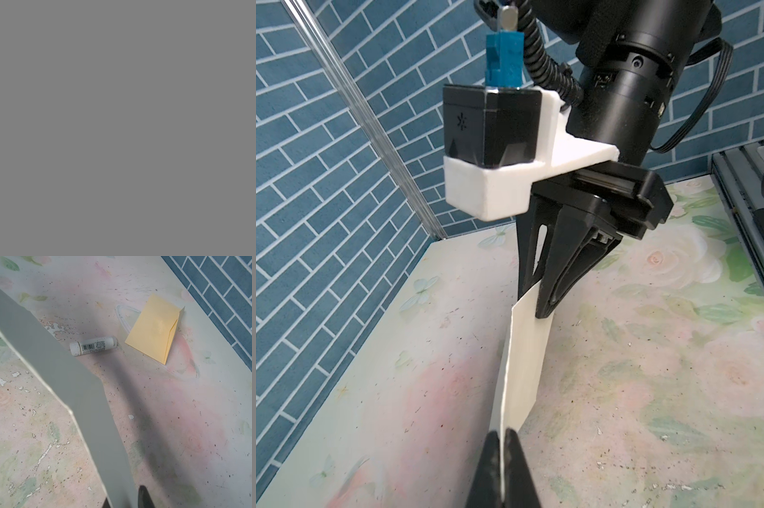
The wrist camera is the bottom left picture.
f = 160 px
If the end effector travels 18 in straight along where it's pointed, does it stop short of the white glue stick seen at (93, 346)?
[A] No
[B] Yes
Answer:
[A] No
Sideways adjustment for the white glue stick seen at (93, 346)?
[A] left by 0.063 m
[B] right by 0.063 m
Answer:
[A] left by 0.063 m
